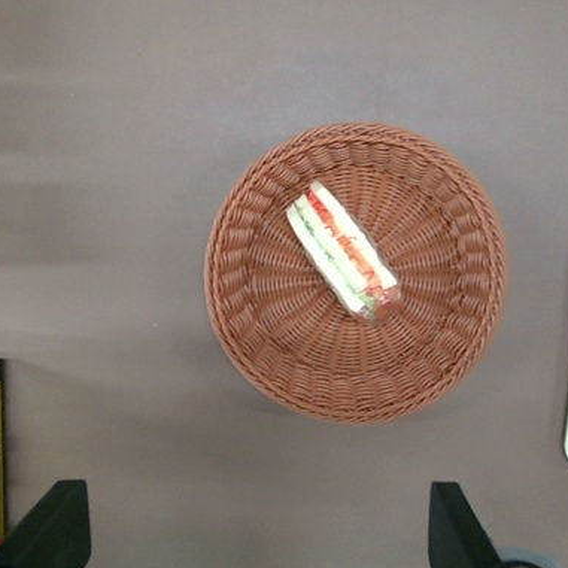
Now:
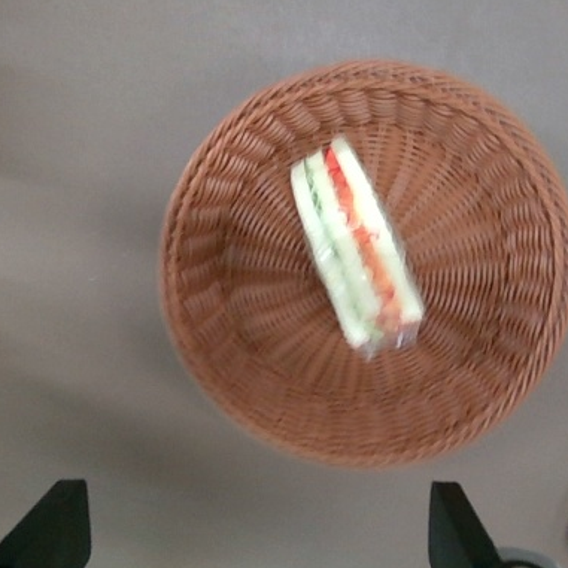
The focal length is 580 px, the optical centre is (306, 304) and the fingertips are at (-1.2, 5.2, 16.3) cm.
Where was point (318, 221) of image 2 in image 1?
[312, 239]
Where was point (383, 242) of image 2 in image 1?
[360, 241]
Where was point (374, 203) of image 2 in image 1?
[349, 218]
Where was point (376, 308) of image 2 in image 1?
[364, 282]
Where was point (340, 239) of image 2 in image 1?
[330, 246]
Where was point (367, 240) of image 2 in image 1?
[349, 242]
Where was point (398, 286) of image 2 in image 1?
[377, 266]
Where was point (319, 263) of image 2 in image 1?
[320, 266]
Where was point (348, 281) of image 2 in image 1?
[341, 271]
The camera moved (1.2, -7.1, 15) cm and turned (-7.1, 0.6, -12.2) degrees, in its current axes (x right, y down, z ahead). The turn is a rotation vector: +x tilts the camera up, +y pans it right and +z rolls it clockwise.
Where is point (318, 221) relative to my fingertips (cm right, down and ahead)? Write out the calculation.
Same point in image 1: (312, 239)
Lens distortion: small
Corrected for the turn = (312, 239) rotated by (7.1, -0.6, 12.2) degrees = (328, 168)
Parallax in y = 168 - 221 = -53 px
Pixels from centre = 168 - 304 = -136 px
Depth = (focal length * move down - pixels from centre * move ahead) / parallax = (580 * (-7.1) - (-136) * 15) / (-53) = (-4118 - (-2040)) / (-53) = -2078 / (-53) = 39.2 cm
Right of the camera = (x - centre x) * depth / focal length = (318 - 306) * 39.2 / 580 = 0.8 cm
Down from the camera = (y - centre y) * depth / focal length = (221 - 304) * 39.2 / 580 = -5.6 cm
Offset = (right, down, depth) - fingertips = (0.8, -5.6, 39.2) - (-1.2, 5.2, 16.3) = (2.0, -10.8, 22.9) cm
Would the fingertips close on that exact spot? no
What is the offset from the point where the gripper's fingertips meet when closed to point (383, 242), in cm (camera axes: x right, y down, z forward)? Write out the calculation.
Same point in image 1: (360, 241)
Lens distortion: small
Corrected for the turn = (360, 241) rotated by (7.1, -0.6, 12.2) degrees = (375, 180)
Parallax in y = 180 - 242 = -62 px
Pixels from centre = 180 - 304 = -124 px
Depth = (focal length * move down - pixels from centre * move ahead) / parallax = (580 * (-7.1) - (-124) * 15) / (-62) = (-4118 - (-1860)) / (-62) = -2258 / (-62) = 36.4 cm
Right of the camera = (x - centre x) * depth / focal length = (383 - 306) * 36.4 / 580 = 4.8 cm
Down from the camera = (y - centre y) * depth / focal length = (242 - 304) * 36.4 / 580 = -3.9 cm
Offset = (right, down, depth) - fingertips = (4.8, -3.9, 36.4) - (-1.2, 5.2, 16.3) = (6.0, -9.1, 20.1) cm
Would the fingertips close on that exact spot? no
